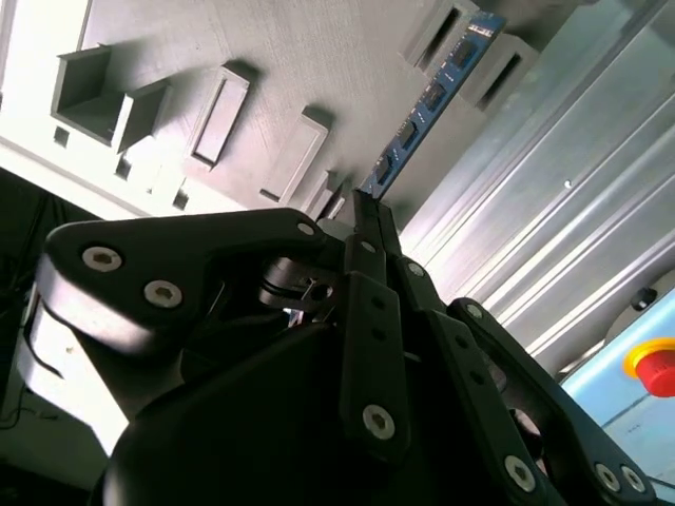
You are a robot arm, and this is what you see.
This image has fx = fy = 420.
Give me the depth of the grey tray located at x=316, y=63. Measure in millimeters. 217
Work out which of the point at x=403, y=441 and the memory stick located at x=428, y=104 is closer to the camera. point at x=403, y=441
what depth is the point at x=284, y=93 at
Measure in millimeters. 226
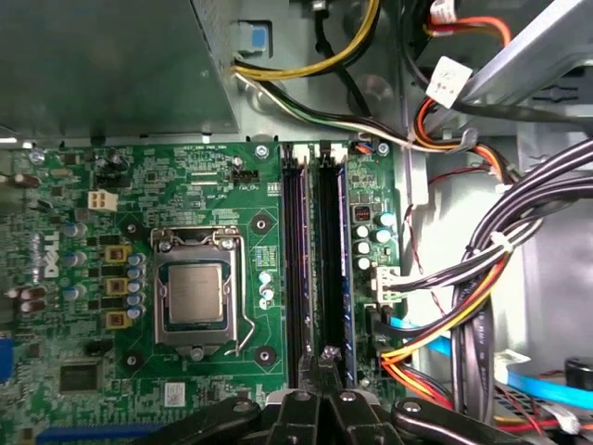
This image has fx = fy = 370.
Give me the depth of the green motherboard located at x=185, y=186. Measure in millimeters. 217
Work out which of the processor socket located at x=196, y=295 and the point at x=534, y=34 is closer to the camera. point at x=534, y=34
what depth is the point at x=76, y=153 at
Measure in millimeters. 216
